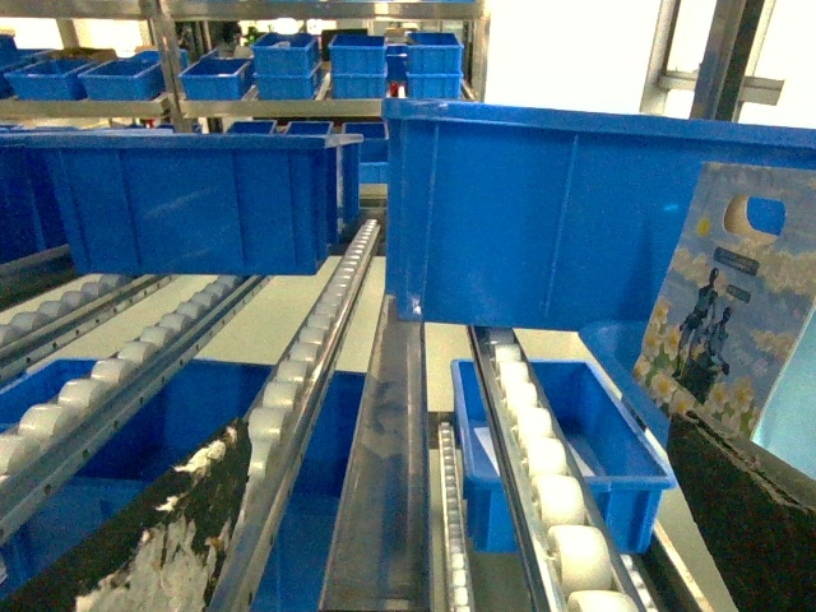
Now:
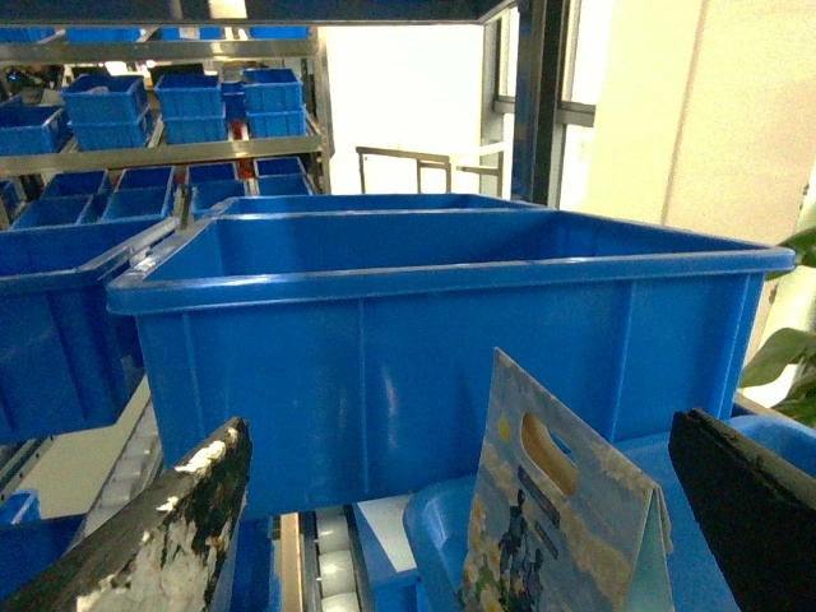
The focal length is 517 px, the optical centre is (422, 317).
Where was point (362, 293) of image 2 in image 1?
[579, 129]
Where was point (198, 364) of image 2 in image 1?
[436, 174]
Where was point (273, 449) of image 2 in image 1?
[476, 263]
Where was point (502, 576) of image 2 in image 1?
[680, 352]
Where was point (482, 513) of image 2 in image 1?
[665, 309]
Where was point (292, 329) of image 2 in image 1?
[514, 155]
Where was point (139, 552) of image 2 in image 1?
on the gripper
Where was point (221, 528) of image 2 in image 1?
on the gripper
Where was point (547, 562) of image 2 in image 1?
[737, 311]
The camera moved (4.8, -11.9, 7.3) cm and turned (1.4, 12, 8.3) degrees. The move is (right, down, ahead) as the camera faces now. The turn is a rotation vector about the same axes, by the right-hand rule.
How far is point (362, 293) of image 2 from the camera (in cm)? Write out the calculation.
In image 1: (579, 129)
Lens distortion: small
With the camera's turn undone = (579, 129) rotated by (-1.4, -12, -8.3) degrees = (440, 137)
Shift in y = 137 − 293 = -156 px
Pixels from centre = 137 − 317 = -180 px
Depth = (focal length × move down − pixels from centre × move ahead) / shift = (517 × (-11.9) − (-180) × 7.3) / (-156) = (-6152.3 − (-1314)) / (-156) = -4838.3 / (-156) = 31.0 cm
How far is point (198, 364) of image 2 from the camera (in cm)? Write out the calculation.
In image 1: (436, 174)
Lens distortion: small
With the camera's turn undone = (436, 174) rotated by (-1.4, -12, -8.3) degrees = (307, 192)
Shift in y = 192 − 364 = -172 px
Pixels from centre = 192 − 317 = -125 px
Depth = (focal length × move down − pixels from centre × move ahead) / shift = (517 × (-11.9) − (-125) × 7.3) / (-172) = (-6152.3 − (-912.5)) / (-172) = -5239.8 / (-172) = 30.5 cm
